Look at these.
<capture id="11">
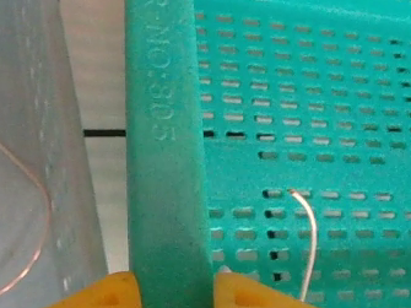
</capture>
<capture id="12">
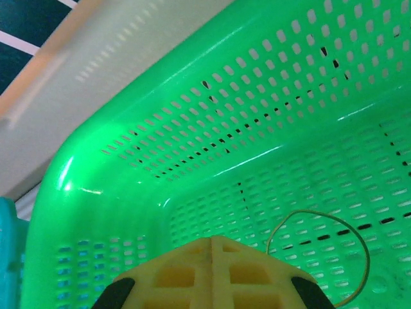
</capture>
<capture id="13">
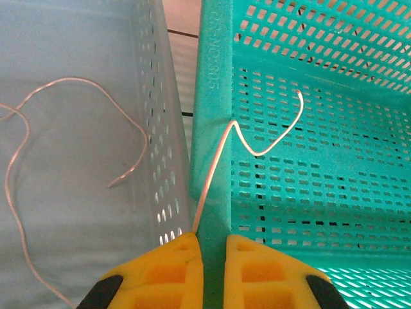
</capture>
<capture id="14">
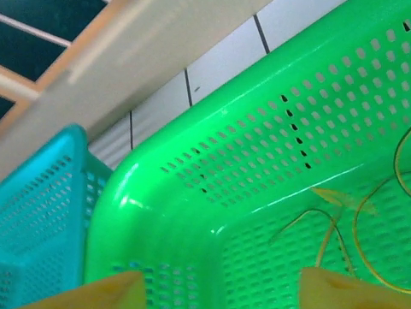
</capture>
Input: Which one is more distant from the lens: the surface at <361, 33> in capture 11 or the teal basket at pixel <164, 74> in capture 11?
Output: the surface at <361, 33> in capture 11
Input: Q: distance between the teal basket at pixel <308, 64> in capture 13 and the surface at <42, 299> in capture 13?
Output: 12.3 inches
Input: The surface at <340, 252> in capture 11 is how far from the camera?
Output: 9.4 inches
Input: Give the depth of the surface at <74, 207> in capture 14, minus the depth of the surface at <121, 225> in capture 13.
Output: 2.5 inches
